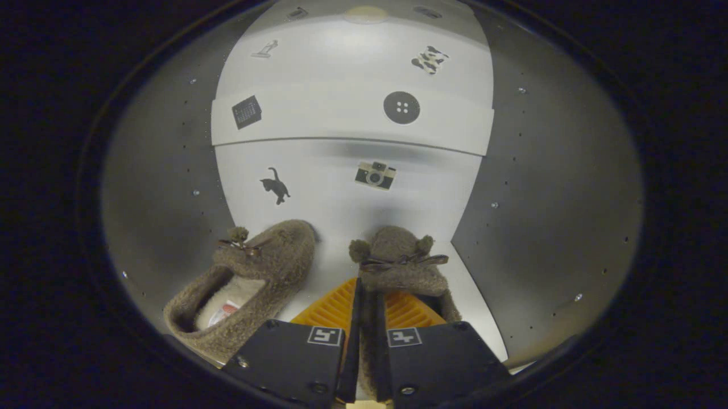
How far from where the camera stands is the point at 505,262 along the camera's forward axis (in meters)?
0.151

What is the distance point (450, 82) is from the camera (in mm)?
138

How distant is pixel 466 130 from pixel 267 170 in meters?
0.233

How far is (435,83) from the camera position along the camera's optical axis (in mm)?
140

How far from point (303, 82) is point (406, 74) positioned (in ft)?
0.343

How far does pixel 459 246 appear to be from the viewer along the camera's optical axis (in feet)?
0.802

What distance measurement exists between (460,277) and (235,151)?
33.4cm

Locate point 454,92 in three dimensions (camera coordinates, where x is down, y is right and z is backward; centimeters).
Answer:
(-14.8, 9.2, -14.5)

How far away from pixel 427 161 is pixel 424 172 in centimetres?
1.5

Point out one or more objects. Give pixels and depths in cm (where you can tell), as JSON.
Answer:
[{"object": "button", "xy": [401, 107], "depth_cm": 15.8}, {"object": "cat", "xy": [276, 186], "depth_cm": 20.1}, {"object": "shoe cabinet", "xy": [159, 187]}]

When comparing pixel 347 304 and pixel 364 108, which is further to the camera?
pixel 364 108

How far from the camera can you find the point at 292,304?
163 mm

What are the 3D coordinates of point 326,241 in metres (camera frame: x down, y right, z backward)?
(0.048, -0.060, -0.254)

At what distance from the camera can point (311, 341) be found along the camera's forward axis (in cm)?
5.7

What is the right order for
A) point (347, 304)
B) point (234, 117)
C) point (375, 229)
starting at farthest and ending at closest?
point (375, 229)
point (234, 117)
point (347, 304)

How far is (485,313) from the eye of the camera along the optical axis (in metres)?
0.153

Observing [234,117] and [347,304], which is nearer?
[347,304]

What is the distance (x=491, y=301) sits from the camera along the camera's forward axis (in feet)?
0.510
